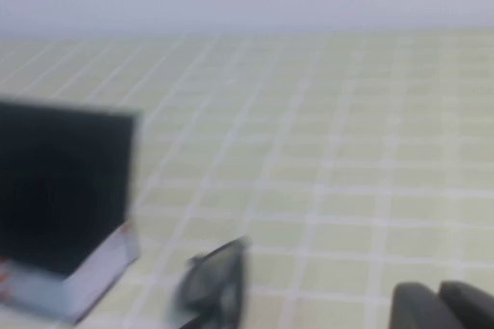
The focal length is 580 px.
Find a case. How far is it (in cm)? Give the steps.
Position in the image: (32, 199)
Opposite edges: (14, 307), (35, 104)
Span in pixels = sqrt((35 - 14)**2 + (307 - 104)**2) = 204 px
Real span ~ 14.1 cm
Depth = focal length * real span / span in pixels = 580 * 14.1 / 204 = 40.1 cm
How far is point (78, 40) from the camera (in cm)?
88.2
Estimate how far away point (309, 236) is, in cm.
44.5
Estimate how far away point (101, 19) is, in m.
0.843
